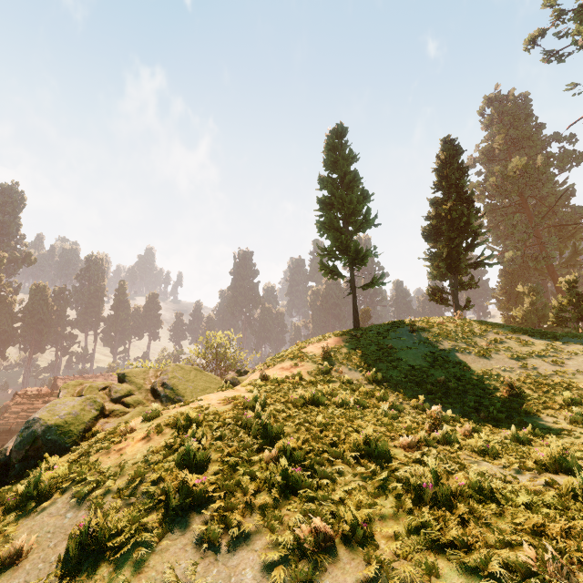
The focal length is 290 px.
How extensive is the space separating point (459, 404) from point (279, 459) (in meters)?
8.84

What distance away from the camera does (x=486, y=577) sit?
310cm

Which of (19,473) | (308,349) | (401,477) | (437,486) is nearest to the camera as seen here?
(437,486)

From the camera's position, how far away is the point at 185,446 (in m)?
5.46

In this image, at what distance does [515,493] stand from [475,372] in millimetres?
10602

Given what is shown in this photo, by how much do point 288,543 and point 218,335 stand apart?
5208cm

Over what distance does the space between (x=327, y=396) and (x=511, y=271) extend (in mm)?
63276

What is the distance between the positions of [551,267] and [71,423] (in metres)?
68.4

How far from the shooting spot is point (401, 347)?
1596 centimetres

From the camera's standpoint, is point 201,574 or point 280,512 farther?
point 280,512

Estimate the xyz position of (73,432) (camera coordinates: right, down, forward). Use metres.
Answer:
(-5.92, 3.82, 7.91)

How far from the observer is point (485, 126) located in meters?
64.9

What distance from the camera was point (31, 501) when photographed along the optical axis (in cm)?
532

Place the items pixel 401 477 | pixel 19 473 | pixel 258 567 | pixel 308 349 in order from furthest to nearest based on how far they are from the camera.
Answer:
1. pixel 308 349
2. pixel 19 473
3. pixel 401 477
4. pixel 258 567

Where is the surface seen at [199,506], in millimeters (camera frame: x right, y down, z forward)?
(-1438, 3352, 4535)

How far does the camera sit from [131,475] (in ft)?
17.4

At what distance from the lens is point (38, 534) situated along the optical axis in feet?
15.1

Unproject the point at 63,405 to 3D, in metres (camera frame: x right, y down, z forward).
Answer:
(-6.79, 3.40, 8.68)

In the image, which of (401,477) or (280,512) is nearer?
(280,512)

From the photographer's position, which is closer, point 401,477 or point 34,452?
point 401,477

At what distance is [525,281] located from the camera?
5838cm

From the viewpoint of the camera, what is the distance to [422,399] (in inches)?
428

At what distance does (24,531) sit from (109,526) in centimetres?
193
